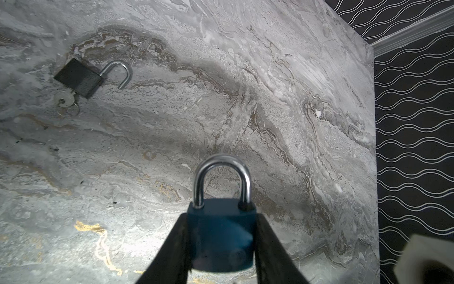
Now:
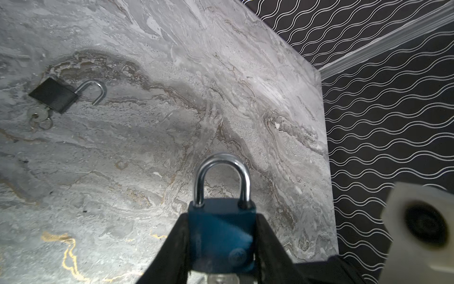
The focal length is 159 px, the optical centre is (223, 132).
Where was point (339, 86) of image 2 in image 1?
[398, 66]
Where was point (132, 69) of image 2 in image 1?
[158, 47]
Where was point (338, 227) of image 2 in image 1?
[380, 231]
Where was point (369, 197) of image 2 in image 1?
[427, 203]
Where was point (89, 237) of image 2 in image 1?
[120, 229]
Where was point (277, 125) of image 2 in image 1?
[318, 112]
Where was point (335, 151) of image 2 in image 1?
[384, 144]
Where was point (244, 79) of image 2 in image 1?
[282, 57]
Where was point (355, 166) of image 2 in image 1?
[411, 164]
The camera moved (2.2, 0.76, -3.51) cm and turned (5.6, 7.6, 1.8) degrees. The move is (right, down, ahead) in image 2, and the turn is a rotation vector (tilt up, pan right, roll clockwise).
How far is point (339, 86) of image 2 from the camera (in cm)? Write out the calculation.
Same point in image 1: (398, 66)
Lens distortion: small, but non-square pixels can throw off triangulation
Depth by eye ≈ 66.4 cm
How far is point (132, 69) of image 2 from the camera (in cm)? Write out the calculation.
Same point in image 1: (158, 47)
Lens distortion: small, but non-square pixels can throw off triangulation
Depth by eye ≈ 25.4 cm
